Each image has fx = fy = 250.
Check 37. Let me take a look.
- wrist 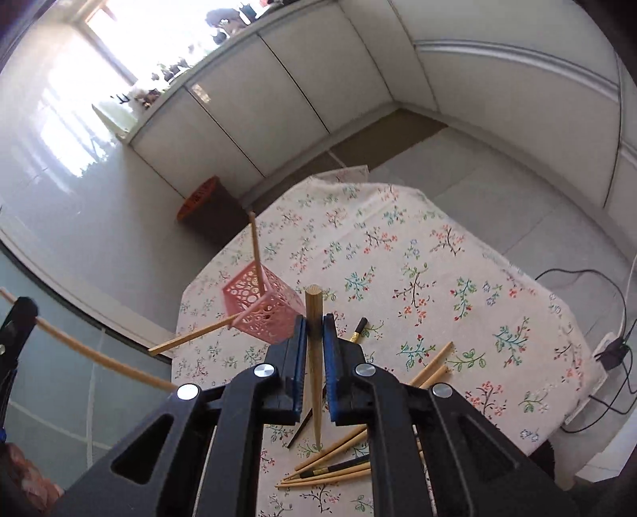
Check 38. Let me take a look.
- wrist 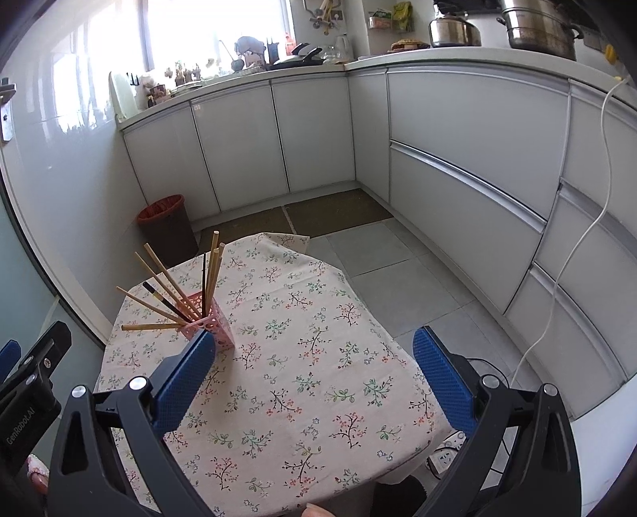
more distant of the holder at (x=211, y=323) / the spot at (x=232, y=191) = the spot at (x=232, y=191)
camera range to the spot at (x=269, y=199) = 135.9 cm
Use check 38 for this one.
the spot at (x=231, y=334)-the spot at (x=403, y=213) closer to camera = the spot at (x=231, y=334)
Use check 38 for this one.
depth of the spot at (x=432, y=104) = 60.3 cm
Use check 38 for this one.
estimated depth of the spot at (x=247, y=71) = 120.9 cm
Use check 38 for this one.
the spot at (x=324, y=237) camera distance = 112.8 cm
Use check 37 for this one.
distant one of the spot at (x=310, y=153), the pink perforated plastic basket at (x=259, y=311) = the spot at (x=310, y=153)
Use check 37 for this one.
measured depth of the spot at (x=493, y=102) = 46.9 cm
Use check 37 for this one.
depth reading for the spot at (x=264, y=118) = 100.4 cm
